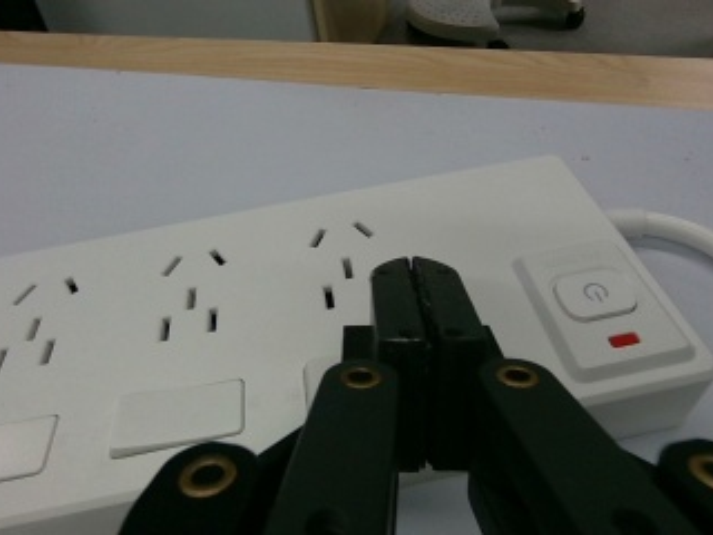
Centring the switch horizontally in the frame: does it need to travel right or left?
(A) left
(B) right
Answer:
A
Keeping the strip where it is, which way must the switch be moved to reach it, right or left?
(A) right
(B) left
Answer:
B
Would you say the switch is wider than 3 cm?
(A) No
(B) Yes
Answer:
A
